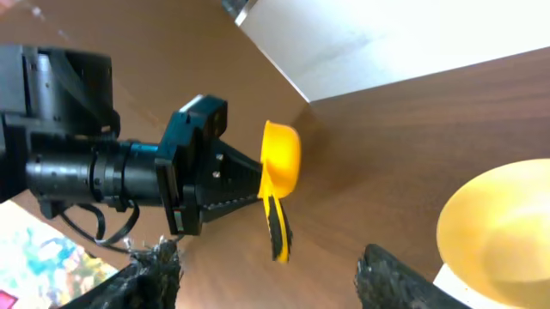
Length of the straight line joining pixel (255,87) and pixel (107,48)?
[A] 45.0 centimeters
[B] 98.2 centimeters
-> A
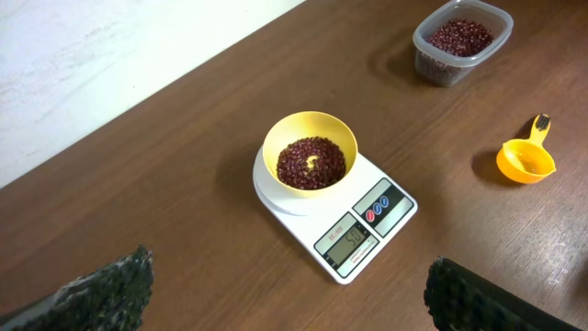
Length of the straight line joining pixel (359,280) and pixel (490,300)?
[A] 56.4 centimeters
[B] 18.9 centimeters
[C] 32.6 centimeters
[D] 97.5 centimeters
-> C
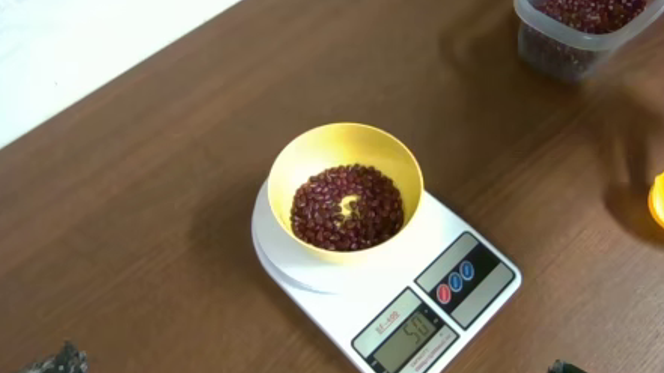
Length of the straight line joining pixel (398,15) and pixel (536,217)?
[A] 43.4 centimeters
[B] 30.9 centimeters
-> B
